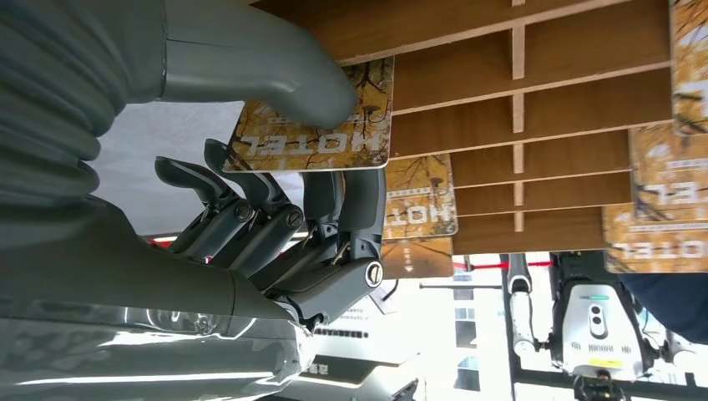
[request] camera to pixel <604, 281> distance pls
[reply] 4.7 feet
[request] So how far away from us is pixel <675, 347> in this picture?
[reply] 4.4 feet
[request] Find the real distance, not the image one, between pixel <579, 268> and pixel <604, 281>.
[reply] 0.3 feet
[request] Estimate the distance from the camera to pixel <657, 368>.
[reply] 4.5 feet
